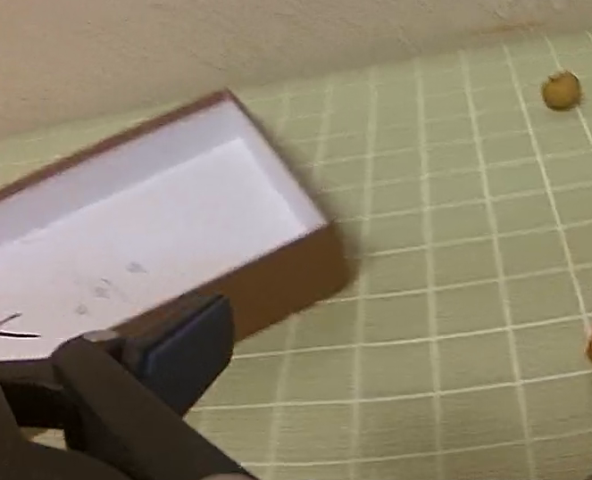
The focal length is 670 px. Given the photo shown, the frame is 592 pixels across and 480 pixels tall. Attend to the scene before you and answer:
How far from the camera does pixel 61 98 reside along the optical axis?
644 mm

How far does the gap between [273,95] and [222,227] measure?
0.173m

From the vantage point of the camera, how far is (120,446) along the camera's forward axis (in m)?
0.076

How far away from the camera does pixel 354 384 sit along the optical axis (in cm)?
31.0

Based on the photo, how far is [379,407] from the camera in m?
0.296

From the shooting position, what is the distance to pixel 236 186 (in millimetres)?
466

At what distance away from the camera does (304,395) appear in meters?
0.314

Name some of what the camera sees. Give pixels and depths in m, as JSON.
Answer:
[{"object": "box", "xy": [83, 216], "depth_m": 0.491}]

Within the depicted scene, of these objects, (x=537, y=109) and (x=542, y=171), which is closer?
(x=542, y=171)

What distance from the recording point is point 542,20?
0.530 meters

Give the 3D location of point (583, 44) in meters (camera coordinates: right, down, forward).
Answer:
(0.234, -0.159, 0.492)

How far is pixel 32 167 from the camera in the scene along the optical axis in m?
0.579

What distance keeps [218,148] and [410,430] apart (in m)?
0.297

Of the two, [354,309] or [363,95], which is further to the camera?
[363,95]

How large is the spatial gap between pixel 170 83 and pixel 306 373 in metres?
0.384

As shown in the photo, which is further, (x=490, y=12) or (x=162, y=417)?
(x=490, y=12)

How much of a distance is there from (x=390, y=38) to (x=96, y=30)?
278mm

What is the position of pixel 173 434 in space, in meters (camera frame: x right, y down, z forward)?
(-0.015, 0.024, 0.077)
